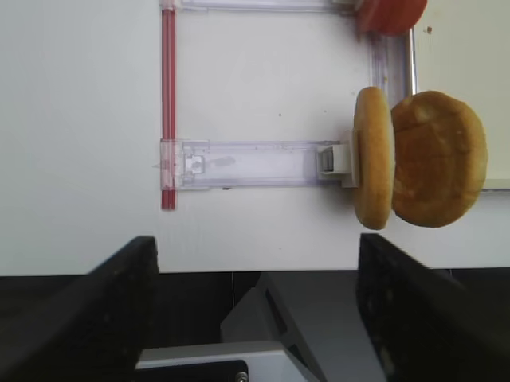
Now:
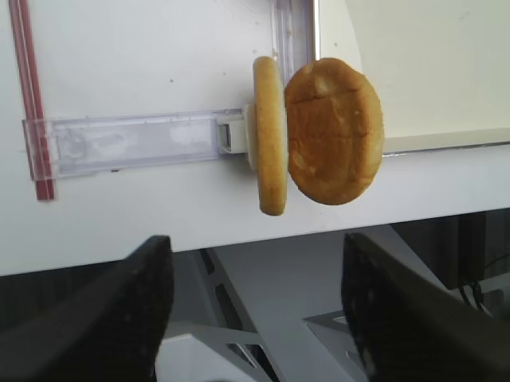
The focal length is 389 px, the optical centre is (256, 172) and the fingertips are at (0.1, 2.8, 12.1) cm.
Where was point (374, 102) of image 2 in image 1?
[476, 123]
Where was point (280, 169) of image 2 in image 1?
[387, 175]
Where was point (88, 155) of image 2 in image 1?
[206, 172]
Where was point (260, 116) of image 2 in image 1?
[368, 129]
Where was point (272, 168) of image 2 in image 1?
[381, 173]
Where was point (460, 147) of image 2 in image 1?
out of view
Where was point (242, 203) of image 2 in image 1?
[334, 230]
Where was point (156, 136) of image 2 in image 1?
[263, 160]
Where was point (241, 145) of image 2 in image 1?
[343, 165]
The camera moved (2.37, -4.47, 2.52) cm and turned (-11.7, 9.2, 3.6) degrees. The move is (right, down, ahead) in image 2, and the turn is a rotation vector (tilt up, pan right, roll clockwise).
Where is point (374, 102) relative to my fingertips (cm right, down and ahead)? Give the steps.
In image 1: (476, 123)
Lens distortion: small
Without the rotation = (476, 123) rotated by (11.7, -9.2, -3.6) degrees = (402, 34)
Shift in y = 34 - 102 = -68 px
Pixels from centre = 34 - 172 = -138 px
Depth = (focal length * move down - pixels from centre * move ahead) / shift = (389 * (-4.47) - (-138) * 2.52) / (-68) = (-1738.83 - (-347.76)) / (-68) = -1391.07 / (-68) = 20.5 cm
Right of the camera = (x - centre x) * depth / focal length = (374 - 256) * 20.5 / 389 = 6.2 cm
Down from the camera = (y - centre y) * depth / focal length = (102 - 172) * 20.5 / 389 = -3.7 cm
Offset = (right, down, depth) - fingertips = (6.2, -3.7, 20.5) - (0.1, 2.8, 12.1) = (6.1, -6.5, 8.4) cm
Would the fingertips close on that exact spot? no
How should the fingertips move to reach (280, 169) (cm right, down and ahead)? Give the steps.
In image 1: (387, 175)
Lens distortion: small
Without the rotation = (387, 175) rotated by (11.7, -9.2, -3.6) degrees = (320, 90)
Shift in y = 90 - 169 = -79 px
Pixels from centre = 90 - 172 = -82 px
Depth = (focal length * move down - pixels from centre * move ahead) / shift = (389 * (-4.47) - (-82) * 2.52) / (-79) = (-1738.83 - (-206.64)) / (-79) = -1532.19 / (-79) = 19.4 cm
Right of the camera = (x - centre x) * depth / focal length = (280 - 256) * 19.4 / 389 = 1.2 cm
Down from the camera = (y - centre y) * depth / focal length = (169 - 172) * 19.4 / 389 = -0.1 cm
Offset = (right, down, depth) - fingertips = (1.2, -0.1, 19.4) - (0.1, 2.8, 12.1) = (1.1, -2.9, 7.3) cm
Would the fingertips close on that exact spot? no
